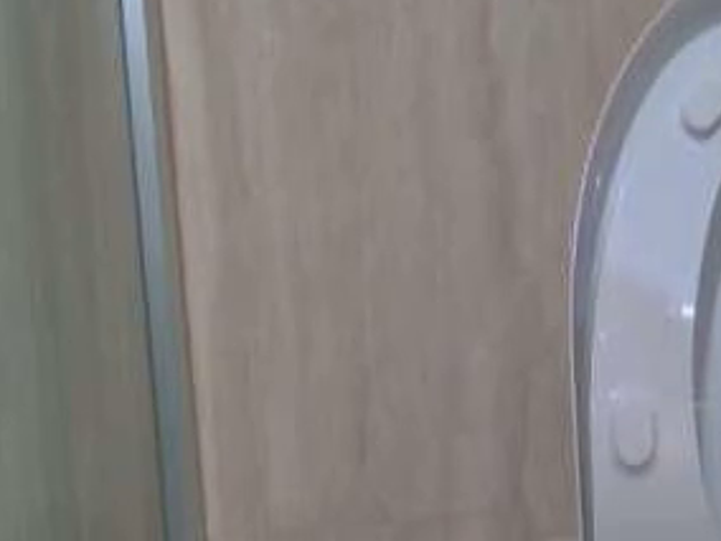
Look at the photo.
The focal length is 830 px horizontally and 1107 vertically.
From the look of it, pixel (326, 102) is 97 centimetres from the camera.
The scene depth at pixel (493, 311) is 93 centimetres.
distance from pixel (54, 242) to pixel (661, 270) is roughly 65 centimetres
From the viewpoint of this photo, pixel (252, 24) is 99 centimetres away.
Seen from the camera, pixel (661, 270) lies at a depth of 60 centimetres.
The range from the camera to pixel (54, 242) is 96 centimetres.
